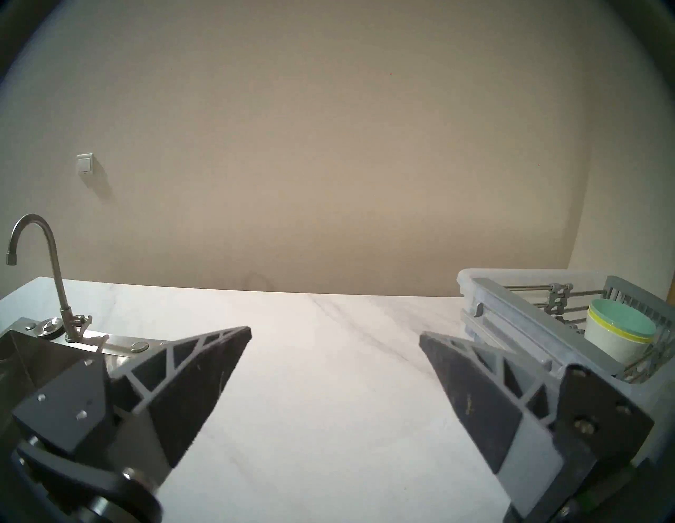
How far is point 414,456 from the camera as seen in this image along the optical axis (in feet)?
1.065

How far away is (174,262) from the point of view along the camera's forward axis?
982 mm

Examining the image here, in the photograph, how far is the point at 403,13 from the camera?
0.748 metres

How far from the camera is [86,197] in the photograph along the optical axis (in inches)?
33.56

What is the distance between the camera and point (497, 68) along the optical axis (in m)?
0.840

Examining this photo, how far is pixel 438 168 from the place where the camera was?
961 mm

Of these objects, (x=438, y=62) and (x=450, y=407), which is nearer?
(x=450, y=407)

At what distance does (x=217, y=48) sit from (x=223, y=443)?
42.74 inches

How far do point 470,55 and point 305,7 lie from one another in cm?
61.9

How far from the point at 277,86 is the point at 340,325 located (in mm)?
800

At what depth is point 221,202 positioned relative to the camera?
0.926 m

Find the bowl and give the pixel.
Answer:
(620,328)

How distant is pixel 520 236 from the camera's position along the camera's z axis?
1097 millimetres

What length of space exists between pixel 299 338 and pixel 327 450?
0.274 meters

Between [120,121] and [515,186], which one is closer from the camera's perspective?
[120,121]

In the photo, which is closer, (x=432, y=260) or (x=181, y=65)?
(x=181, y=65)

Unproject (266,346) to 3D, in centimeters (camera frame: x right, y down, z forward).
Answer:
(-14.9, 18.7, 54.3)

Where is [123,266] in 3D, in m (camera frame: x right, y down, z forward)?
(-0.886, 0.026, 0.963)
